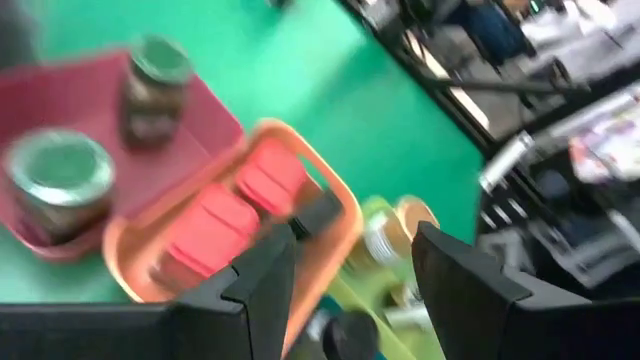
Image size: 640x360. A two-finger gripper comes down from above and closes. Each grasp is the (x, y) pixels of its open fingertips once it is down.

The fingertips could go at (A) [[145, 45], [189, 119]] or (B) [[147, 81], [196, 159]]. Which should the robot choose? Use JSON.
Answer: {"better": "A", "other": "finger_hits_object"}

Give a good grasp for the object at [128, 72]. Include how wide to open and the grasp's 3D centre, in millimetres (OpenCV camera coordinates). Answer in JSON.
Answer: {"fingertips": [[109, 80], [195, 84]], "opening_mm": 66, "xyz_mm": [-138, -83, 265]}

